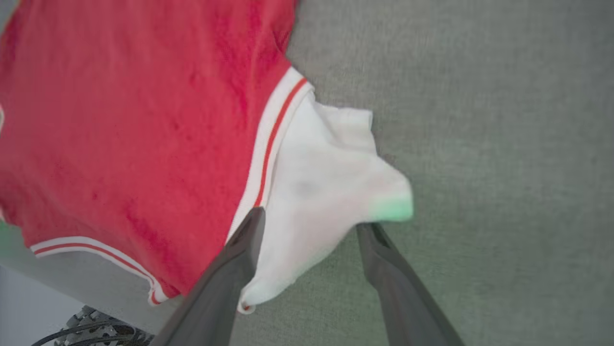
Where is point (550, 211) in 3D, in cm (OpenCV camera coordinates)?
(12.8, 2.0, 12.0)

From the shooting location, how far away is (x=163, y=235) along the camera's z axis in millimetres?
179

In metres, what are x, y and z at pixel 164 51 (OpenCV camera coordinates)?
(-0.114, -0.098, 0.189)

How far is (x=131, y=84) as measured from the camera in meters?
0.196

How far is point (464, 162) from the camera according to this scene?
0.439ft

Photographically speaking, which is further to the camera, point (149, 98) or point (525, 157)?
point (149, 98)

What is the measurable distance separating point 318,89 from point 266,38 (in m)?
0.046

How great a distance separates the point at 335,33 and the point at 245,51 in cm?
6.3

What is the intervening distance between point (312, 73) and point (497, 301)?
169 millimetres

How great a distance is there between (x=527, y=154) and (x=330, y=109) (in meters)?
0.111

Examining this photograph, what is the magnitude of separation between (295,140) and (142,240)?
145mm

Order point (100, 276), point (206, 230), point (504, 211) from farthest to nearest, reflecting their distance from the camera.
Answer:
1. point (100, 276)
2. point (206, 230)
3. point (504, 211)

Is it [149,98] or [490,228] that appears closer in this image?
[490,228]

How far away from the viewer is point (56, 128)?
21.1cm

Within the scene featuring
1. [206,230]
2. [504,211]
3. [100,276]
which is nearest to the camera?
[504,211]

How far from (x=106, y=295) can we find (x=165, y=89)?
192 mm

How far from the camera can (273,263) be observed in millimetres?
144

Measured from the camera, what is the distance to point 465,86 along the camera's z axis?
0.139 m

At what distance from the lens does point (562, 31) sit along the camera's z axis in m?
0.129

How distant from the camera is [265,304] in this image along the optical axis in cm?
16.2

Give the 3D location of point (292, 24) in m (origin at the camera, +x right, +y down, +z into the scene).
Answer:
(-0.009, -0.101, 0.161)

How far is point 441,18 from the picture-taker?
0.145 meters

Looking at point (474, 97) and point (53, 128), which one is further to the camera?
point (53, 128)
